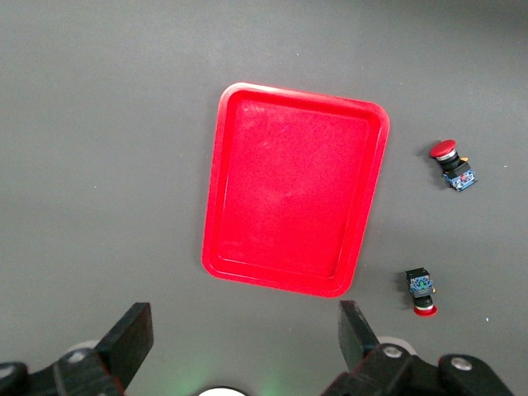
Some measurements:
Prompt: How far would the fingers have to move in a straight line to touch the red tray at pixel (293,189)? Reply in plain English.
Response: That's about 39.7 cm.

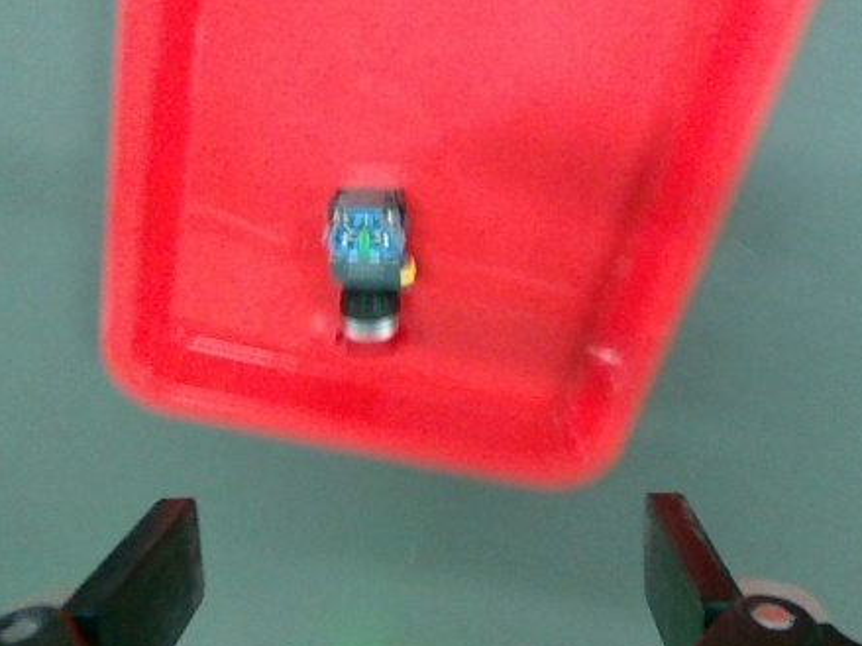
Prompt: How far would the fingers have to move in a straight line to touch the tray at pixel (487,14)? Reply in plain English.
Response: That's about 23.8 cm.

